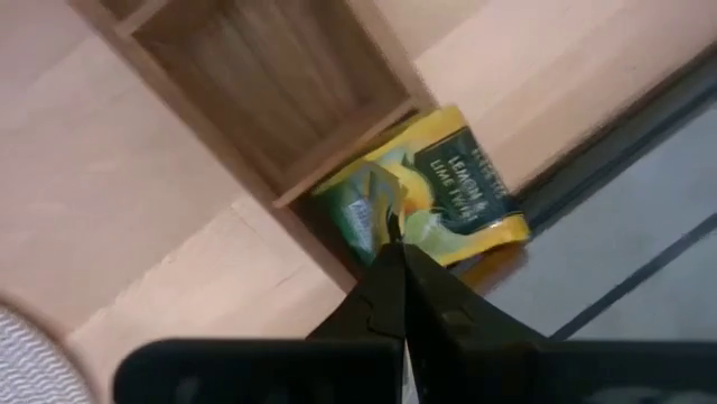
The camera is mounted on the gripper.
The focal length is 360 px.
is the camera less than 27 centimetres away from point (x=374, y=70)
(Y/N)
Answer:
Y
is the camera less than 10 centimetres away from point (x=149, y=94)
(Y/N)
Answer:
N
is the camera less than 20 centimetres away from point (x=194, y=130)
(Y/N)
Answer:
Y
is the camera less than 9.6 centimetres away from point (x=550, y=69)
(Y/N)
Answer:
N
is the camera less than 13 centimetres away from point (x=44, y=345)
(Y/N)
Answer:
N
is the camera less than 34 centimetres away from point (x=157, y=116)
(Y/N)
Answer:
Y
